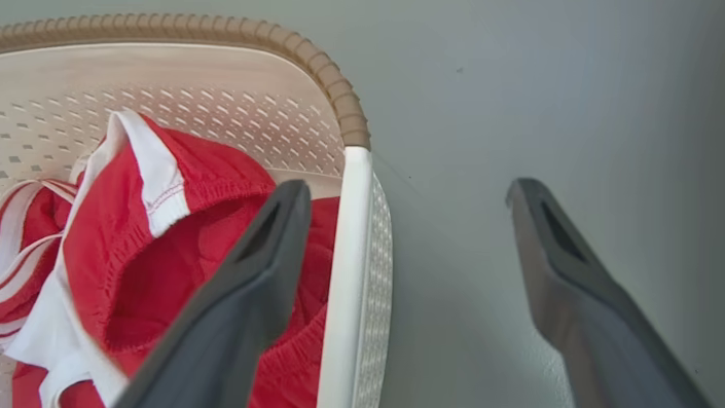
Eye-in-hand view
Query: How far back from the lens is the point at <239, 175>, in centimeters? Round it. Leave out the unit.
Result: 24
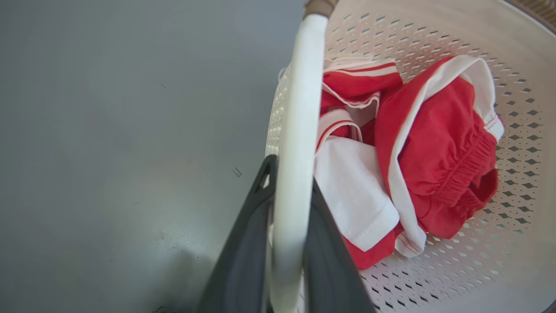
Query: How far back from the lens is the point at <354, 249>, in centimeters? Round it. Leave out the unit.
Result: 17
